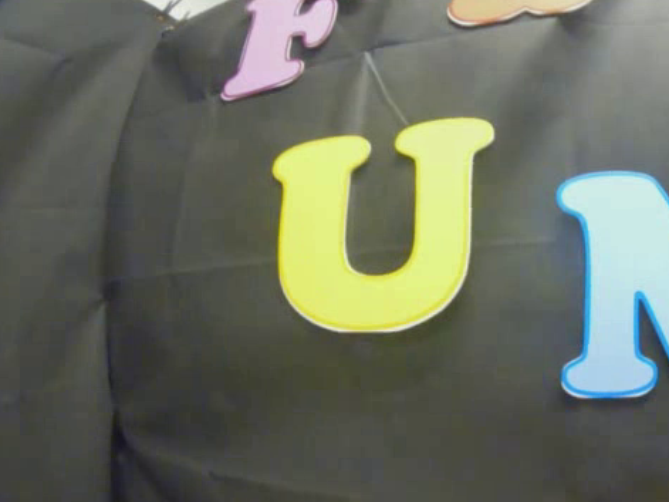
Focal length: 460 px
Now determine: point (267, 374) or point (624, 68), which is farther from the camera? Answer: point (267, 374)
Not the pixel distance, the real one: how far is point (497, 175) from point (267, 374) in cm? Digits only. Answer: 48.5
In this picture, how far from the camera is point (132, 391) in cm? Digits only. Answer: 86.8
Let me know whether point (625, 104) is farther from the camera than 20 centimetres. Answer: yep
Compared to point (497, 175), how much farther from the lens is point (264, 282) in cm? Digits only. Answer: 17.9
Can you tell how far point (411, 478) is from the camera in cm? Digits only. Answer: 57.5
